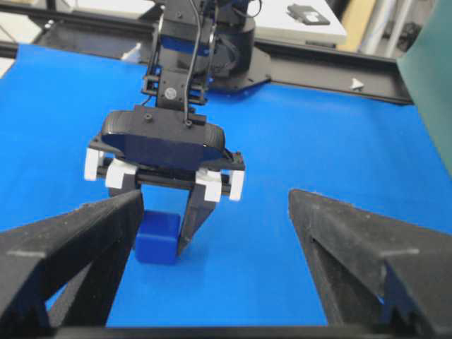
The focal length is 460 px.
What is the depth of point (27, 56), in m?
0.726
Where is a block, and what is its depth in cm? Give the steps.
Position in the image: (157, 238)
Opposite edges: (155, 263), (160, 212)
Span in pixels = sqrt((160 - 155)^2 + (263 - 212)^2) = 51 px
True span: about 5.2 cm
Depth = focal length * true span / span in pixels = 460 * 5.2 / 51 = 46.9 cm
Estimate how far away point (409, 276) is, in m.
0.079
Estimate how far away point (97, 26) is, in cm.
87.0
